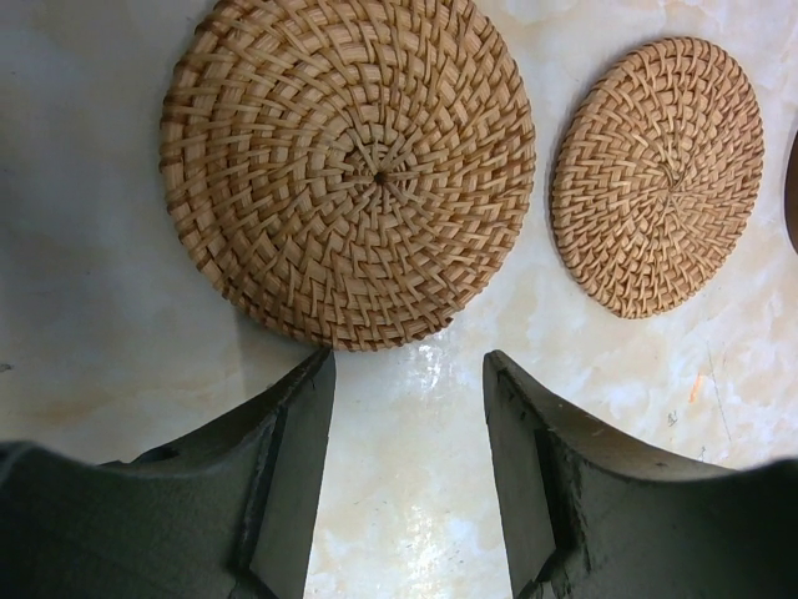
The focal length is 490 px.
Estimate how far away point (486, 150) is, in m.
0.147
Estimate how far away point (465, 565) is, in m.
0.204
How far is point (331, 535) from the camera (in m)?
0.174
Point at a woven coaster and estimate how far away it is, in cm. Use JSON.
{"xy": [657, 175], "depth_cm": 17.3}
